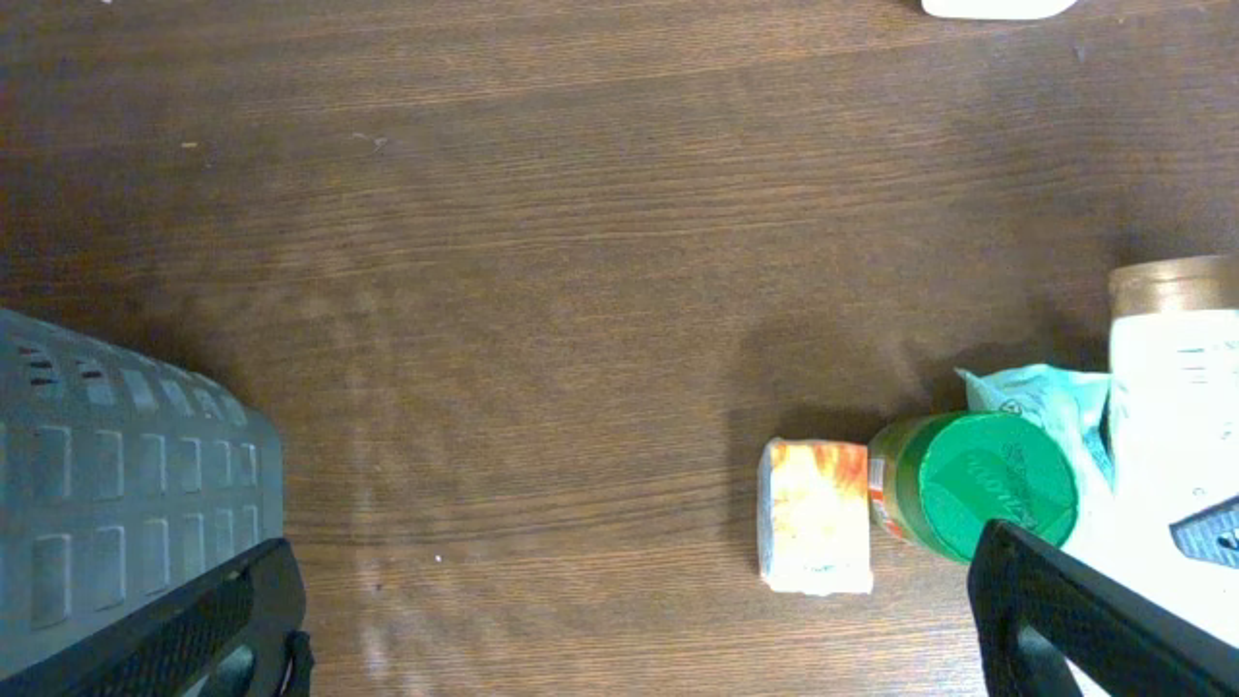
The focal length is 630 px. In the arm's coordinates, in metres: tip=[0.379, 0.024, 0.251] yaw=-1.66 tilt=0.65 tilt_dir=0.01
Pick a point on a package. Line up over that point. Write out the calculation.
Package: at (815, 471)
Going straight down, the gripper lands at: (655, 499)
Gap right in the picture ≈ 0.082 m
Gap up in the picture ≈ 0.015 m
Picture right, in the arm's axes = (cos(yaw), sin(yaw)) = (cos(-1.66), sin(-1.66)) = (-0.089, -0.996)
Picture up, in the arm's axes = (-sin(yaw), cos(yaw)) = (0.996, -0.089)
Move = gap right × picture right + gap up × picture up = 0.082 × (-0.089, -0.996) + 0.015 × (0.996, -0.089) = (0.008, -0.083) m
New position = tip + move = (0.379, 0.024) + (0.008, -0.083) = (0.387, -0.059) m
Distance to move = √(0.008² + (-0.083)²) = 0.083 m
Lined up before the move (within 0.02 m)? 0.083 ≥ 0.02, so no
